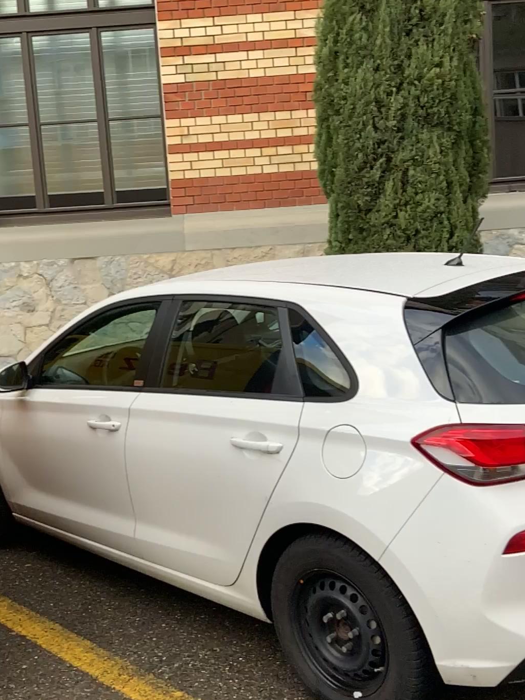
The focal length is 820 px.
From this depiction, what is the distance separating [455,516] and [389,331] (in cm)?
63

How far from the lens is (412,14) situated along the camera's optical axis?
472 centimetres

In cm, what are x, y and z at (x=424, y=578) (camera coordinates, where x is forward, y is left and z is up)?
(241, -47, -66)

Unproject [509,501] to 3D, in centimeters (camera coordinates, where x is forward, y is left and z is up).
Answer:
(235, -70, -43)

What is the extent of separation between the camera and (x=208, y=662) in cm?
314

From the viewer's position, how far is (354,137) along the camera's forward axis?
489 centimetres

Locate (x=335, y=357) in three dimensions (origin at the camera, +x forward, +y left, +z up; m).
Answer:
(2.77, -0.25, -0.03)

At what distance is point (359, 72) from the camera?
4.82 meters

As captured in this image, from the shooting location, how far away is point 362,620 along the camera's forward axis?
263cm

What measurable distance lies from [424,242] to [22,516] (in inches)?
108

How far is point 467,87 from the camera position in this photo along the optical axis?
15.9ft

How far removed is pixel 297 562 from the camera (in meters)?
2.79

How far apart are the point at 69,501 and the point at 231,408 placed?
1319mm

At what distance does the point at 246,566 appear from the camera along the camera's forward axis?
298 cm

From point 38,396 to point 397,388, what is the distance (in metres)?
2.05

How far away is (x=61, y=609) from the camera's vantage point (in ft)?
12.1

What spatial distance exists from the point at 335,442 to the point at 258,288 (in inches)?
28.7
